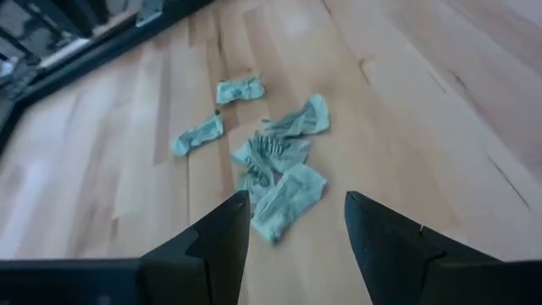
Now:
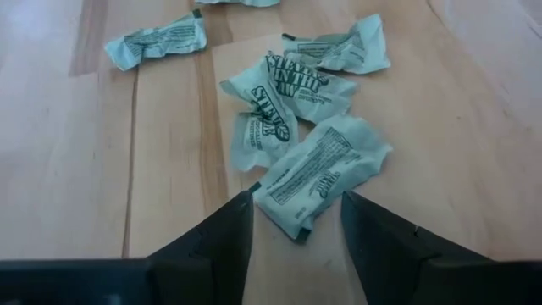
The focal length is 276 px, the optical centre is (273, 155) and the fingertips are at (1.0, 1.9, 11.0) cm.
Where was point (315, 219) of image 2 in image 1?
[283, 232]
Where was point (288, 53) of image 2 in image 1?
[266, 131]
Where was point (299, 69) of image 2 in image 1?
[270, 141]
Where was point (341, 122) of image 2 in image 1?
[297, 169]
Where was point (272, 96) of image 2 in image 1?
[256, 161]
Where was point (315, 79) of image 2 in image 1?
[280, 146]
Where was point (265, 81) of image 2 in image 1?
[251, 153]
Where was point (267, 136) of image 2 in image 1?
[255, 185]
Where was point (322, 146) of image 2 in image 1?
[285, 187]
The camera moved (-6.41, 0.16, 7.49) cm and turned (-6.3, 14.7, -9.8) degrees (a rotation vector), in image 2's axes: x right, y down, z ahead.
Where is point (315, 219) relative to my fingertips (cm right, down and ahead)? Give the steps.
Match in image 1: (283, 232)
Lens distortion: small
Corrected for the turn = (283, 232) rotated by (6.3, -14.7, 9.8) degrees = (201, 196)
Disparity in x = 201 - 315 = -114 px
Pixels from centre = 201 - 273 = -72 px
Depth = (focal length * move right - pixels from centre * move ahead) / disparity = (276 * (-6.41) - (-72) * 7.49) / (-114) = (-1769.16 - (-539.28)) / (-114) = -1229.88 / (-114) = 10.8 cm
Right of the camera = (x - centre x) * depth / focal length = (315 - 273) * 10.8 / 276 = 1.6 cm
Down from the camera = (y - centre y) * depth / focal length = (219 - 155) * 10.8 / 276 = 2.5 cm
From the fingertips = (right, down, depth) - fingertips = (1.6, 2.5, 10.8) - (1.0, 1.9, 11.0) = (0.6, 0.6, -0.2) cm
If I closed now, would that point be between the fingertips? yes
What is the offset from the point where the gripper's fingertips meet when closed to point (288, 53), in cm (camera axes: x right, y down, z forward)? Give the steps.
Match in image 1: (266, 131)
Lens distortion: small
Corrected for the turn = (266, 131) rotated by (6.3, -14.7, 9.8) degrees = (200, 91)
Disparity in x = 200 - 288 = -88 px
Pixels from centre = 200 - 273 = -73 px
Depth = (focal length * move right - pixels from centre * move ahead) / disparity = (276 * (-6.41) - (-73) * 7.49) / (-88) = (-1769.16 - (-546.77)) / (-88) = -1222.39 / (-88) = 13.9 cm
Right of the camera = (x - centre x) * depth / focal length = (288 - 273) * 13.9 / 276 = 0.8 cm
Down from the camera = (y - centre y) * depth / focal length = (53 - 155) * 13.9 / 276 = -5.1 cm
From the fingertips = (right, down, depth) - fingertips = (0.8, -5.1, 13.9) - (1.0, 1.9, 11.0) = (-0.2, -7.0, 2.9) cm
If I closed now, would that point be between the fingertips? no
